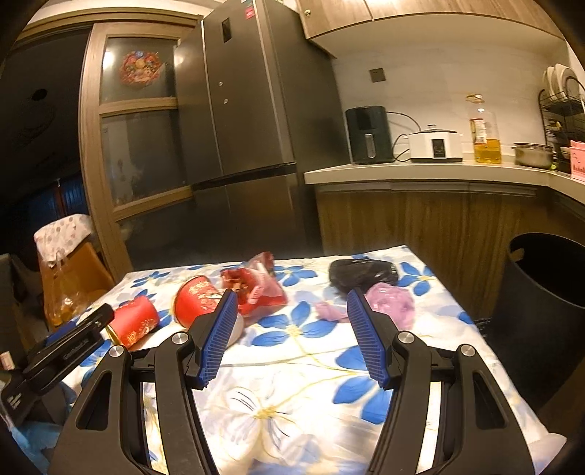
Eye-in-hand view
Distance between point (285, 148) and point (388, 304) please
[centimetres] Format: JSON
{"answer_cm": 72.1}
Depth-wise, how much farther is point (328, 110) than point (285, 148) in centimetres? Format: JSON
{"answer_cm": 25.8}
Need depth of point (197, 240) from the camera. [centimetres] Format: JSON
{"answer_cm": 135.6}
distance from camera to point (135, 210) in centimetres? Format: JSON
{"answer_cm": 99.4}
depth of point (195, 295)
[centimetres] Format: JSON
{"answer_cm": 25.3}
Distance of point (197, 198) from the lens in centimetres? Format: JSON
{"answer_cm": 120.1}
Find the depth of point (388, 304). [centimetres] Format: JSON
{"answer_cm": 22.5}
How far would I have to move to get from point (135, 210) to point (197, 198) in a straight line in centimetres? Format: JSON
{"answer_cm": 37.3}
